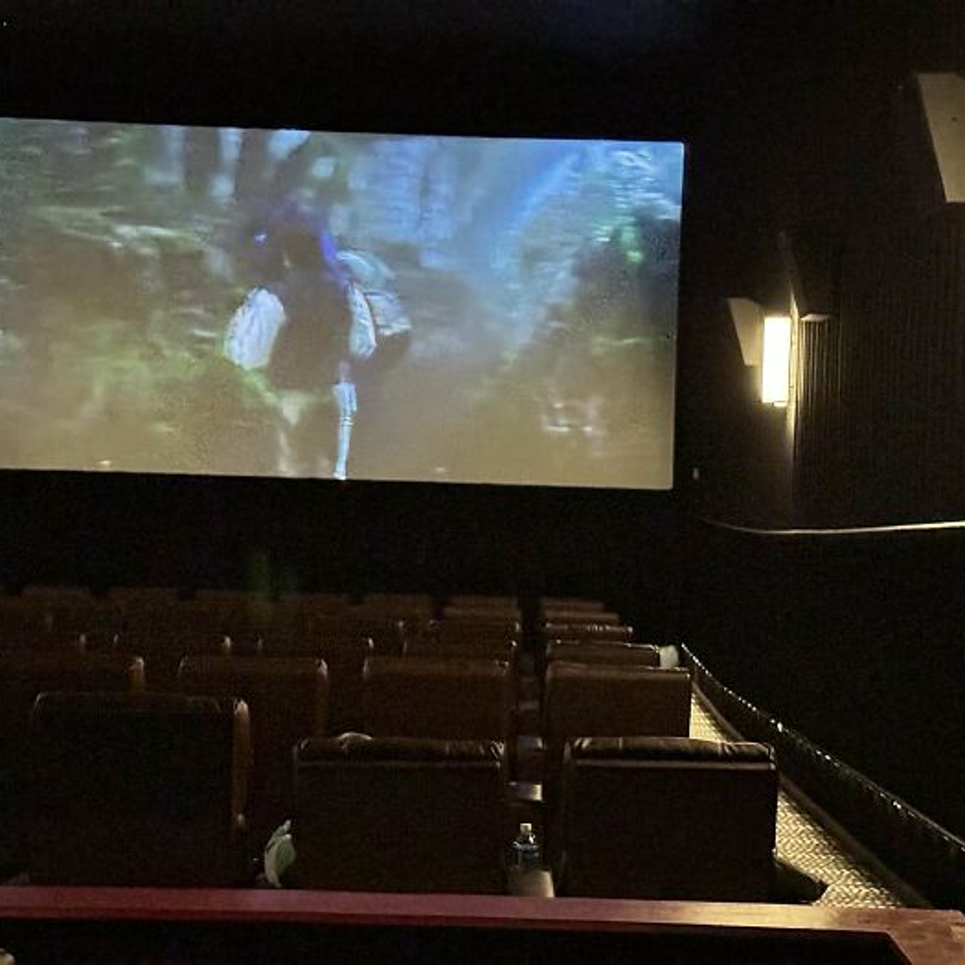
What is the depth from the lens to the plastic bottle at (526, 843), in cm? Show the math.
Opposite edges: (523, 822), (528, 869)
Physical span parallel to the image plane ~ 12.5 cm
Span in pixels = sqrt((528 - 523)**2 + (869 - 822)**2) = 47 px
Focal length ~ 1330 px
Depth = focal length * physical span / span in pixels = 1330 * 12.5 / 47 = 353.7 cm
